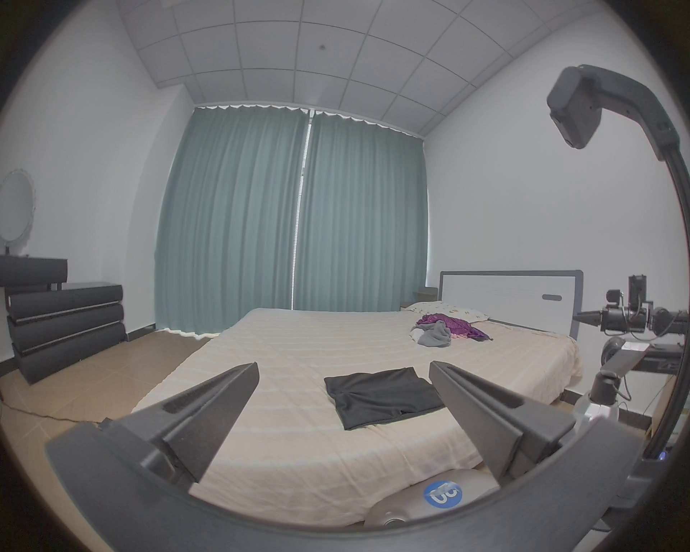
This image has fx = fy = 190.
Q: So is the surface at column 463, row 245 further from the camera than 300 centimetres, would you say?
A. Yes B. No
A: B. No
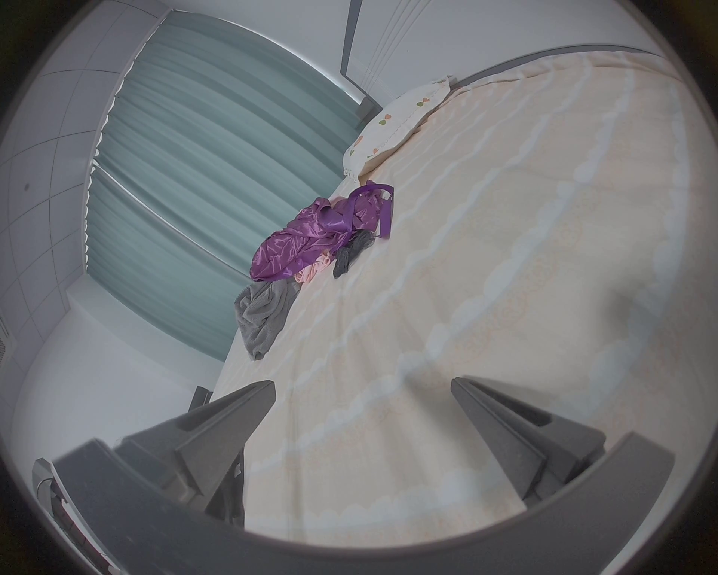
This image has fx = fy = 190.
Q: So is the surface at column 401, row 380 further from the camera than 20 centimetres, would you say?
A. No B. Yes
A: A. No
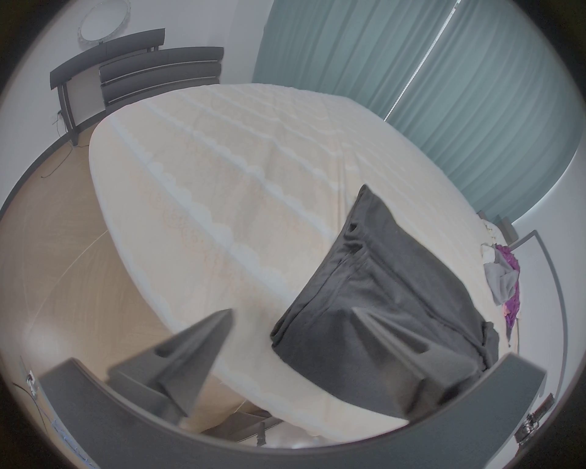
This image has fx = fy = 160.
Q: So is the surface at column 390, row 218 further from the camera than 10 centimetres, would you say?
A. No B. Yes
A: B. Yes
